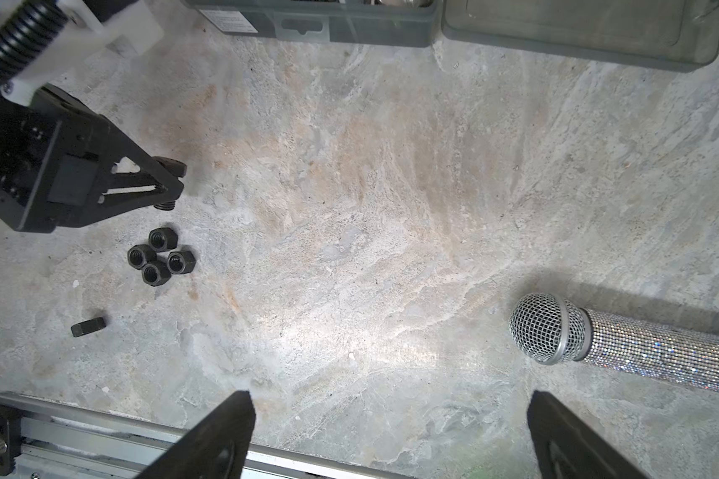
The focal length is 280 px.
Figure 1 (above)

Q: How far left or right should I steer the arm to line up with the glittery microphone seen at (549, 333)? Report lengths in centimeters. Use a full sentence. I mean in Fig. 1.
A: Relative to the jaws, the side-to-side position of the glittery microphone seen at (549, 333) is 11.4 cm to the right.
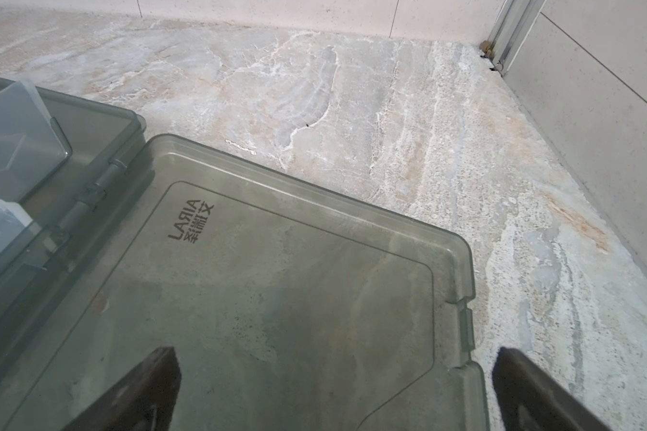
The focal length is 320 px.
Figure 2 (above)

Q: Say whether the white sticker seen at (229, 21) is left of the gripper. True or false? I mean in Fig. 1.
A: True.
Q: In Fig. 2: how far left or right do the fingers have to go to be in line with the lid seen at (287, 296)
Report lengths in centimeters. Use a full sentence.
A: I need to move sideways to line up with the lid seen at (287, 296), and the move is 2.4 cm to the left.
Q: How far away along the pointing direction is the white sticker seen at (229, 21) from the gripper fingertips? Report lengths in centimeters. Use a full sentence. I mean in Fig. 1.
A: The approach-axis offset between the TCP and the white sticker seen at (229, 21) is 22.5 cm.
